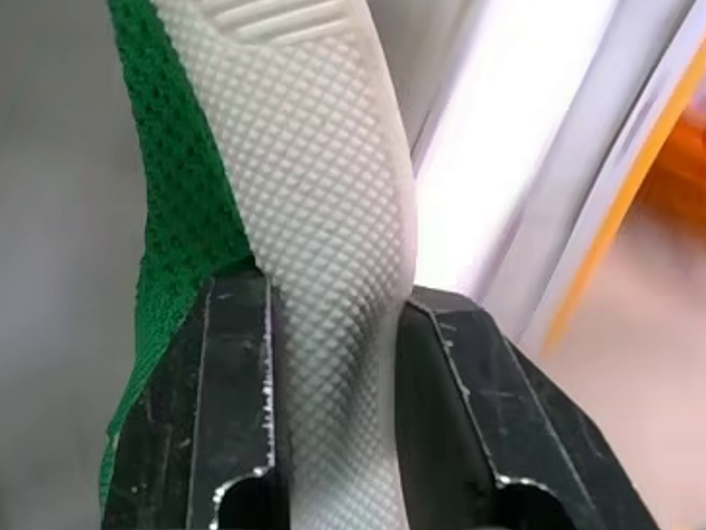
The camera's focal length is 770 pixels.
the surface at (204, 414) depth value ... 0.065 metres
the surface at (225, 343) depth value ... 0.074 metres
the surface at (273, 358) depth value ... 0.072 metres
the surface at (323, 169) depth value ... 0.084 metres
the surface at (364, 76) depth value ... 0.083 metres
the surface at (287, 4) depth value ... 0.080 metres
